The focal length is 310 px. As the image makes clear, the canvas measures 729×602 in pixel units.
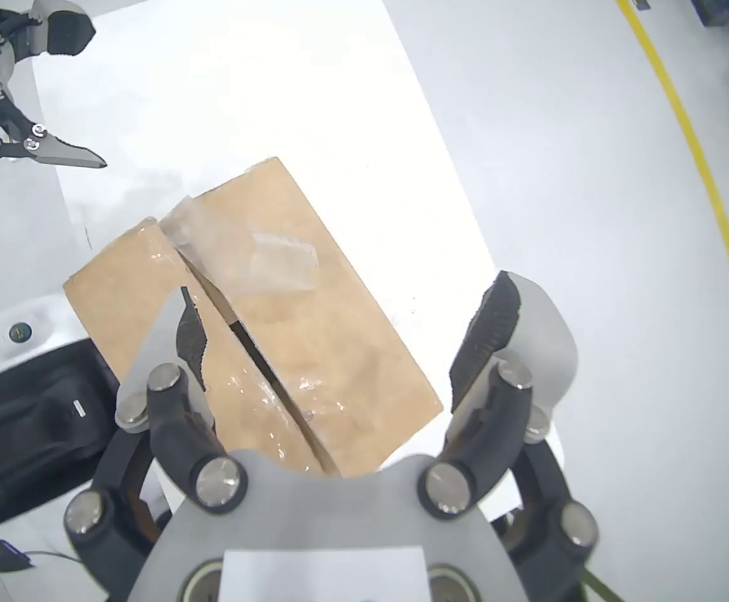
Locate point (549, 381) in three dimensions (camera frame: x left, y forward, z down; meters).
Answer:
(-0.050, 0.087, 0.022)

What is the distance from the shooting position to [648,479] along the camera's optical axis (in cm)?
135.6

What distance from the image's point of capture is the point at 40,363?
2.024 ft

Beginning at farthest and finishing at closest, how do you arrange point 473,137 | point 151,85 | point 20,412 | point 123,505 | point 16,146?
point 473,137, point 20,412, point 151,85, point 16,146, point 123,505

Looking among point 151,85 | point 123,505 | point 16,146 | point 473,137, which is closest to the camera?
point 123,505

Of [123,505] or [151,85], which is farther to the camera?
[151,85]

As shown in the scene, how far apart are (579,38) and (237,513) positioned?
78.51 inches

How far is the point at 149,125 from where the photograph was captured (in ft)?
1.33

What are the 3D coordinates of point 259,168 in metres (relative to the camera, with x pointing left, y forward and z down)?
(0.105, 0.280, -0.129)

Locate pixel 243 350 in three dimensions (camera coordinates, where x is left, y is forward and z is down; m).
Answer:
(0.116, 0.279, 0.047)

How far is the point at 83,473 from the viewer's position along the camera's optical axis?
2.080 ft

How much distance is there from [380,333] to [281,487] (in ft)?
0.82

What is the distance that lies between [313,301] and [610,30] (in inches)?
80.41

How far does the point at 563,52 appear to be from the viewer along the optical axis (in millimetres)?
1247

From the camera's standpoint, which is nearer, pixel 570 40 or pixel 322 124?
pixel 322 124

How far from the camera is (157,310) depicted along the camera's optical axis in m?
0.26

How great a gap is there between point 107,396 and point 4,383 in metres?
0.22

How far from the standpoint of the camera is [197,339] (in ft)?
0.34

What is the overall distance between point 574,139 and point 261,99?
1.38 meters

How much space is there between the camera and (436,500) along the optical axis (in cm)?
5.7

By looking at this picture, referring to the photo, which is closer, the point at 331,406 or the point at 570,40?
the point at 331,406

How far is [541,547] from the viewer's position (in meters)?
0.07

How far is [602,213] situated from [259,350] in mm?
1542
